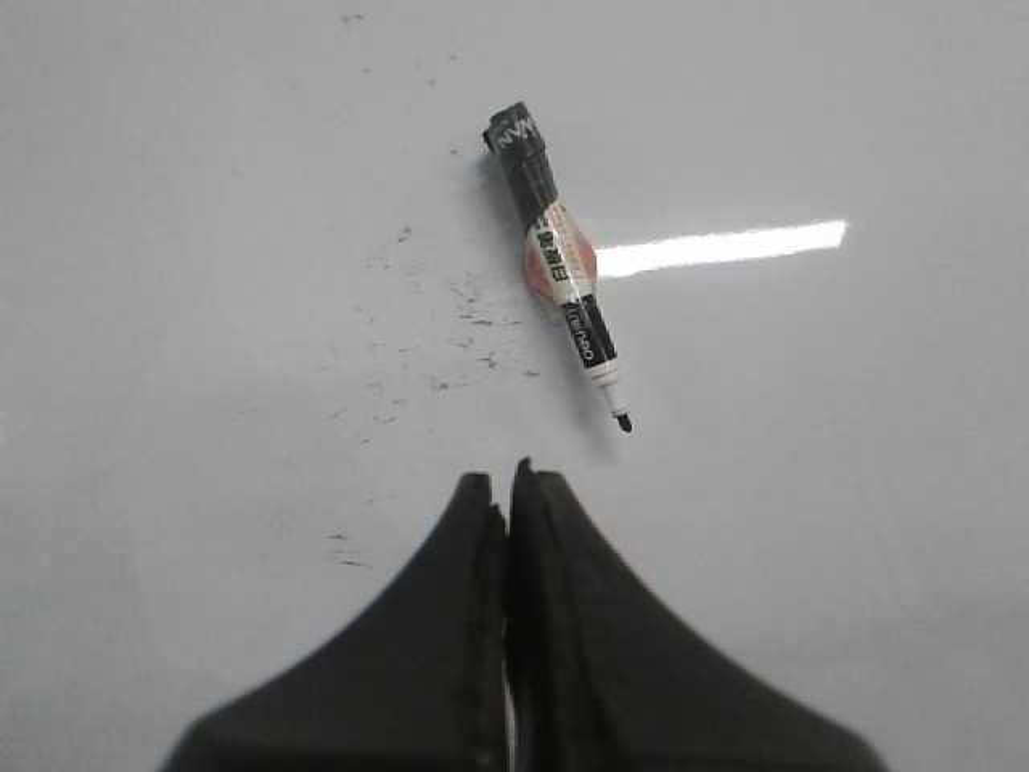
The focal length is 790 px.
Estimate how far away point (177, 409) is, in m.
0.346
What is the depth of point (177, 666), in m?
0.350
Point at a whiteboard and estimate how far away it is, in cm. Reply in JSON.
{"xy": [195, 242], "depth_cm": 34.1}
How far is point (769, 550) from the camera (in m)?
0.340
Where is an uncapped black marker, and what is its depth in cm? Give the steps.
Pixel: (563, 274)
Opposite edges: (532, 286), (595, 257)
Span in the image = sqrt((595 - 532)**2 + (286 - 257)**2) = 69 px
Actual span ~ 2.8 cm
Depth = focal length * actual span / span in the image = 790 * 2.8 / 69 = 32.1 cm
